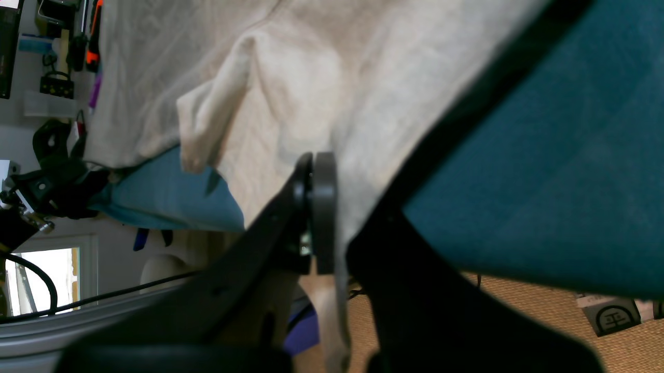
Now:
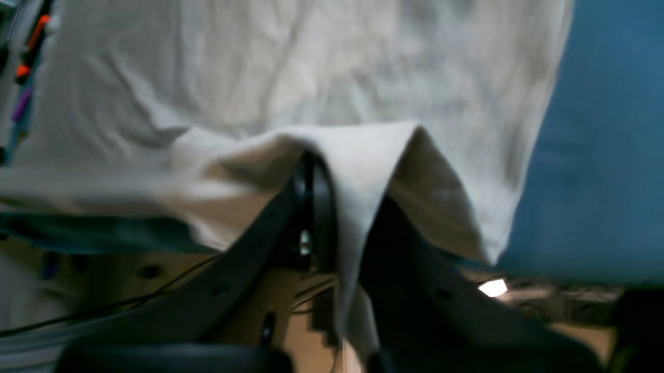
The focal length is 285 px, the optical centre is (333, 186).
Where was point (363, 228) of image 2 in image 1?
moved
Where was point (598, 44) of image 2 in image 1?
out of view
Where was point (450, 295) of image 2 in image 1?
on the gripper
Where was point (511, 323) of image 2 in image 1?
on the gripper
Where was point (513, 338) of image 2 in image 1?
on the gripper
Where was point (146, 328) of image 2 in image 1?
on the gripper
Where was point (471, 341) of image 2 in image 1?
on the gripper
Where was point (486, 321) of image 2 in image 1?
on the gripper
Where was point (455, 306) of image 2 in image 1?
on the gripper
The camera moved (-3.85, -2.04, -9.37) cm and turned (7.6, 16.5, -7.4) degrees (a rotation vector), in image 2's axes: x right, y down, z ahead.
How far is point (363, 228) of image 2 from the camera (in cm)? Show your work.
In image 1: it moved, so can't triangulate
Depth ≈ 8.5 cm
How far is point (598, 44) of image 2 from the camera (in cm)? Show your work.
In image 1: out of view, so can't triangulate
Depth ≈ 14.8 cm
